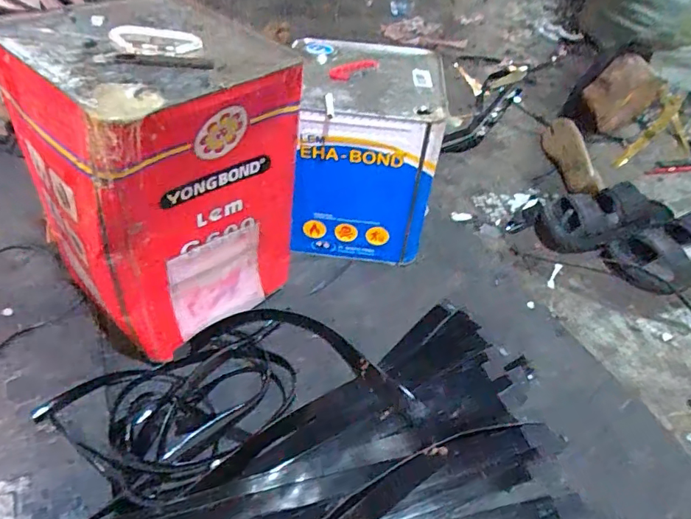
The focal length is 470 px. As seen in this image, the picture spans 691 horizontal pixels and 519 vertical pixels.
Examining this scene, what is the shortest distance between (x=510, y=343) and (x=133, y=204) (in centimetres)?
52.2

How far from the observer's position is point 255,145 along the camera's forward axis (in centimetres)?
53.5

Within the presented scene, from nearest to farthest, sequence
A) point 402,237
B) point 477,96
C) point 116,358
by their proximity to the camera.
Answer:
point 116,358, point 402,237, point 477,96

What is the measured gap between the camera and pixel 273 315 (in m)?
0.674

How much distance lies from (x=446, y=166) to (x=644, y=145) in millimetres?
510

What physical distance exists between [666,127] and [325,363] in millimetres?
1081

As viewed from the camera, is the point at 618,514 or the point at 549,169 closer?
the point at 618,514

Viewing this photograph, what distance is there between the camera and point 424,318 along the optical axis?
2.284 feet

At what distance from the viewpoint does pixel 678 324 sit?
0.747 m

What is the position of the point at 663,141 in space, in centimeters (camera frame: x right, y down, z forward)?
(75.1, -27.9, 111.5)

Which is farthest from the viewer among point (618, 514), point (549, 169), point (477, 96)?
point (477, 96)

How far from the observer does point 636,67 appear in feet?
3.378

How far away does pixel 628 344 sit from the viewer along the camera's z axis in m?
0.715

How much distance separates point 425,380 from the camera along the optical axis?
2.062 ft

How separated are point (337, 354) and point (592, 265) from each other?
1.554ft

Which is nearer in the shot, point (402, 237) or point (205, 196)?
point (205, 196)

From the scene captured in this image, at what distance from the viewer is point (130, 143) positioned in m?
0.399

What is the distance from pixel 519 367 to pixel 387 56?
0.504 meters

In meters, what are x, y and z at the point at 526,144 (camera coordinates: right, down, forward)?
(0.409, -0.260, 1.066)

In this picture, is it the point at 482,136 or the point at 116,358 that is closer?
the point at 116,358

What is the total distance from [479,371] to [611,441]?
0.568ft

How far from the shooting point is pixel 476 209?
2.951 ft

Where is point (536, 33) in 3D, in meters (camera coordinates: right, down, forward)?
(0.626, -0.740, 1.545)
